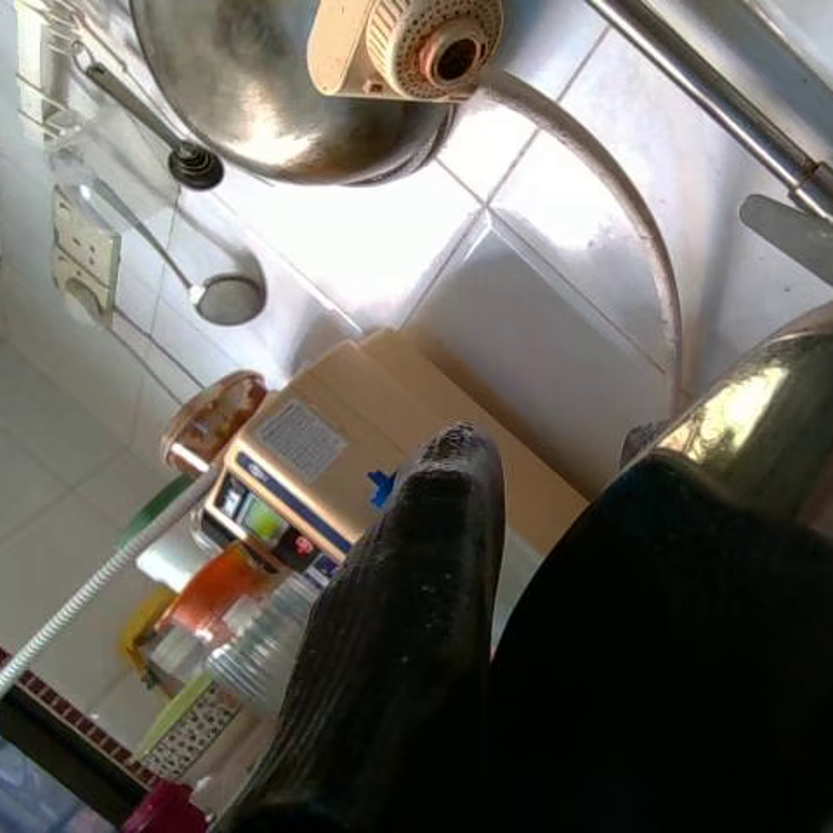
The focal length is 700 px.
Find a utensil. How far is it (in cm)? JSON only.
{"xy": [193, 165], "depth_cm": 58.6}
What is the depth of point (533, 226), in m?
0.455
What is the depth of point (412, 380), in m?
0.505
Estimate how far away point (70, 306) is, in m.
0.862
